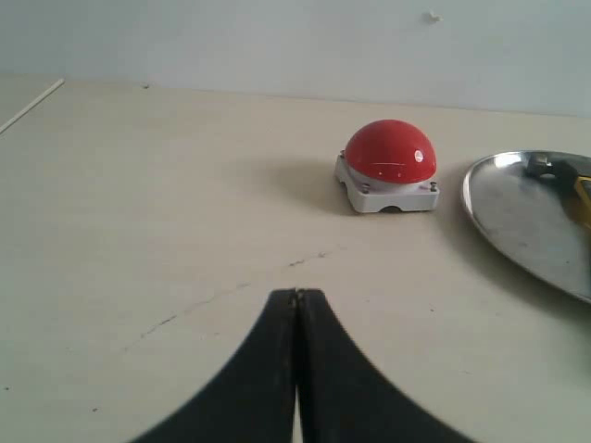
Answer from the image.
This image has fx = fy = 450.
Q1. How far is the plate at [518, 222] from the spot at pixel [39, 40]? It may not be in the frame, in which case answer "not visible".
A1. 67.9 centimeters.

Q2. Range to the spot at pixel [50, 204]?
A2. 45.2 centimeters.

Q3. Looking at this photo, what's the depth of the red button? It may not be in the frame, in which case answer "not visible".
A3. 43.6 centimeters.

